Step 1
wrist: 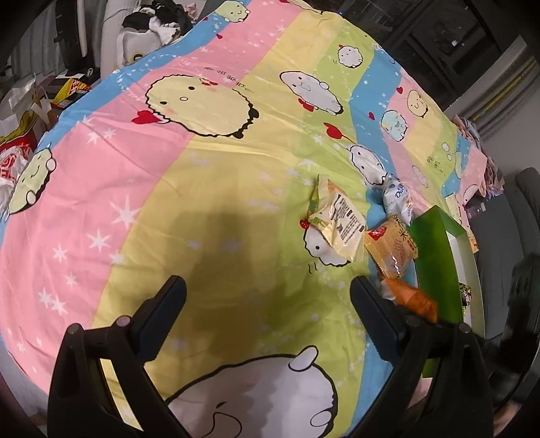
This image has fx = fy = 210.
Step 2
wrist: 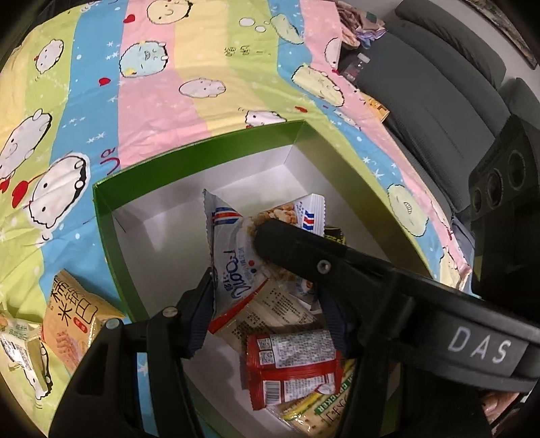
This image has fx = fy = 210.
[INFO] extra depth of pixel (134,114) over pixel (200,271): 6.0 centimetres
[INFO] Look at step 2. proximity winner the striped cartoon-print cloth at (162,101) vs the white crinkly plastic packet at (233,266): the white crinkly plastic packet
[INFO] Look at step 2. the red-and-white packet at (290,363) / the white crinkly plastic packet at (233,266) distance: 8.7 centimetres
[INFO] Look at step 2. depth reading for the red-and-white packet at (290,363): 12.1 centimetres
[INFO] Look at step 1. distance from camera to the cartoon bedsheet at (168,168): 16.4 centimetres
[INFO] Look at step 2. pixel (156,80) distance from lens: 27.5 centimetres
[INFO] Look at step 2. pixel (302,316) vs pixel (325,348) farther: pixel (302,316)
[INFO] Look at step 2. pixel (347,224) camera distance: 20.4 centimetres
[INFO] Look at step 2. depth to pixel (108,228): 10.8 centimetres
